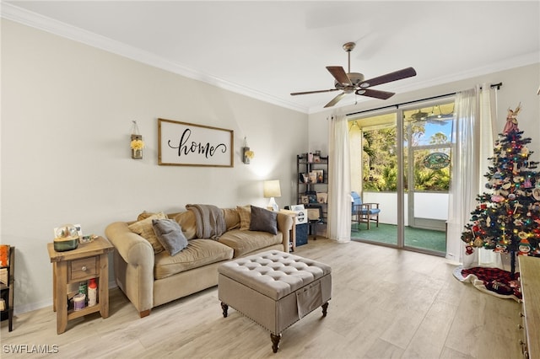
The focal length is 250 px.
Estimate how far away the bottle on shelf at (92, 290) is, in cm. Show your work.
Edge pixels: (92, 278), (92, 306)
Physical span: about 25.3 cm
Span in pixels = 306 - 278 = 28 px
Distance = focal length * physical span / span in pixels = 250 * 25.3 / 28 = 225.9 cm
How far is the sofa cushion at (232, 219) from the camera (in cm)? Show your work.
Edge pixels: (230, 207), (233, 229)
Physical span: about 33.4 cm
Span in pixels = sqrt((233 - 230)^2 + (229 - 207)^2) = 22 px
Distance = focal length * physical span / span in pixels = 250 * 33.4 / 22 = 379.5 cm
